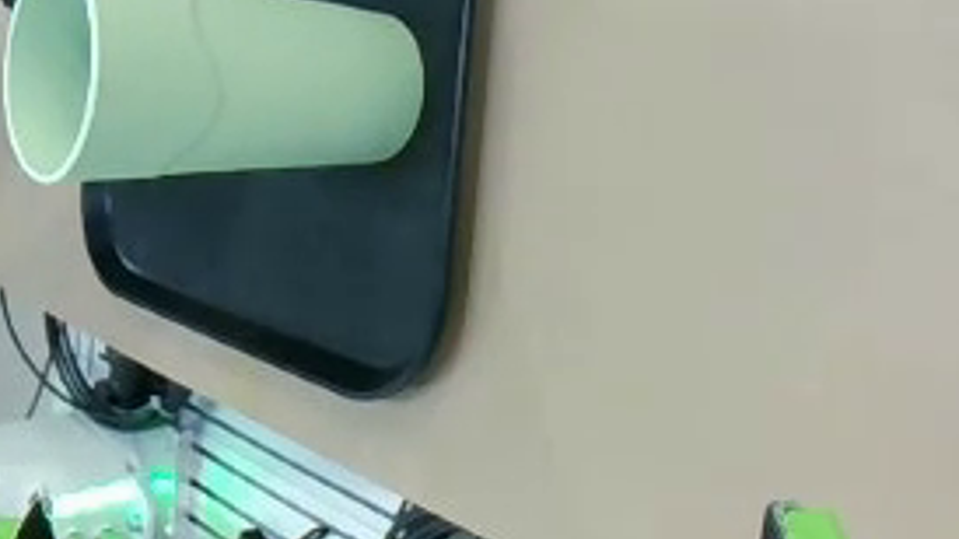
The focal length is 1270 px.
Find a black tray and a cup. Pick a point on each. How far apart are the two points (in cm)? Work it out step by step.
Black tray: at (316, 271), depth ≈ 59.8 cm
Cup: at (145, 71), depth ≈ 44.2 cm
Offset across the image ≈ 9.6 cm
Depth offset = 59.8 − 44.2 = 15.6 cm
Total distance = √(offset across the image² + depth offset²) = √(9.6² + 15.6²) = 18.3 cm
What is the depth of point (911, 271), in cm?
36.0
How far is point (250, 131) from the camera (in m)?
0.487
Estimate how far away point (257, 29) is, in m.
0.482
